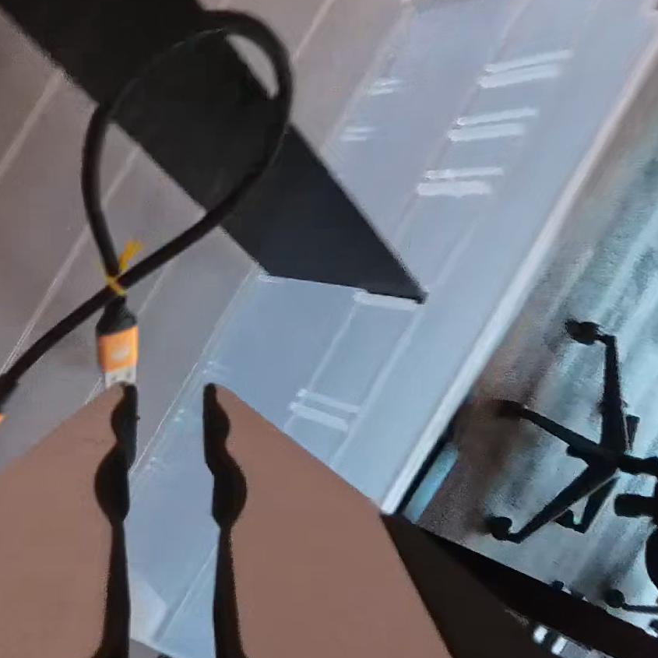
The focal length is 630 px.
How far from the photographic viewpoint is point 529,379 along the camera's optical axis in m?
1.966

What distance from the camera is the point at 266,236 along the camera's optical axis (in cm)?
24.2

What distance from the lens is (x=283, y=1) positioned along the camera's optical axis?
10.49 inches

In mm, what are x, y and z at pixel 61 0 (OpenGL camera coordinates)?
(-73, 85, -174)

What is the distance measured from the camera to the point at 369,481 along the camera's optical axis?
19.9 centimetres

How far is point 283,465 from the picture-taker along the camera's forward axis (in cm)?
10.4

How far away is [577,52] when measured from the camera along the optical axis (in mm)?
254

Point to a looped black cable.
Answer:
[188, 122]

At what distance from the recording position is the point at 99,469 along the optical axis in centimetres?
9.5

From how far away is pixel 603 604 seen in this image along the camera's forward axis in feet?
8.708
